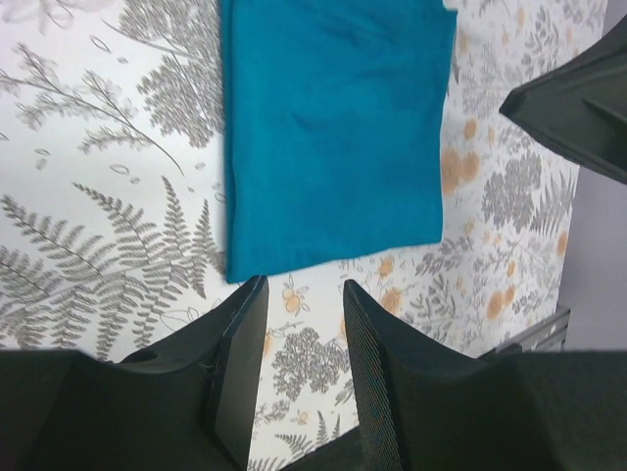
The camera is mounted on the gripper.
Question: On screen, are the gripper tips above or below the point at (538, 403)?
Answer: Above.

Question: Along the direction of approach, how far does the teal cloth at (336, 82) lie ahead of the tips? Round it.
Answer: About 0.17m.

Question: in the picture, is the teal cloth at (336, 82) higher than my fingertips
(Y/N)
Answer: Y.

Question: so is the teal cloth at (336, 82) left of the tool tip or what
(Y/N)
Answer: N.

